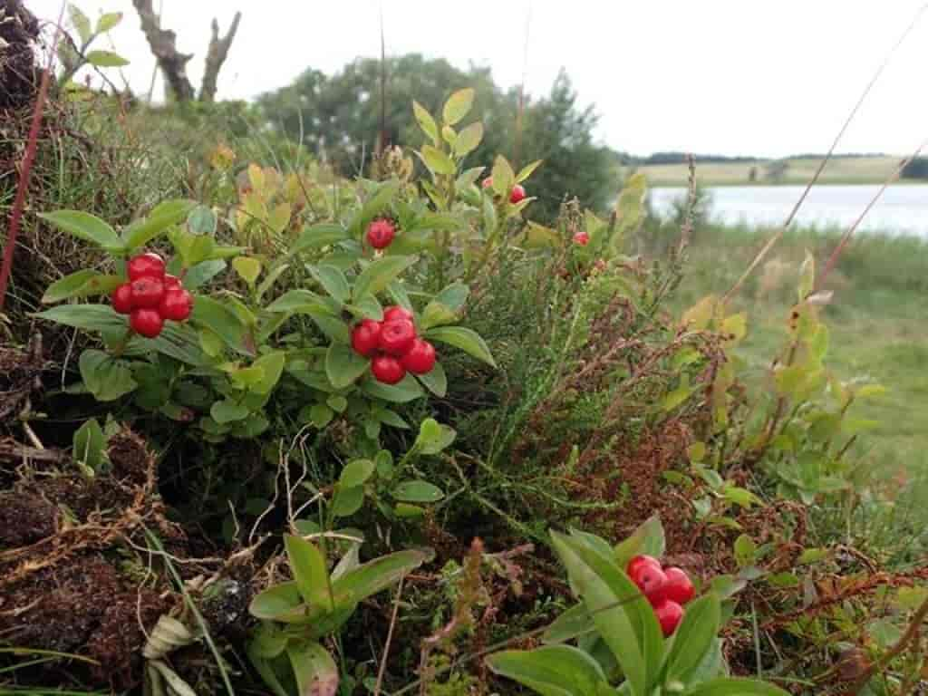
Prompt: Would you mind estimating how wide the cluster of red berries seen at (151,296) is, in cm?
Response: 2.1 centimeters

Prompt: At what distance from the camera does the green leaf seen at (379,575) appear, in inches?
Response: 12.9 inches

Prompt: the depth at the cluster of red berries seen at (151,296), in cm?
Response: 34.4 centimeters

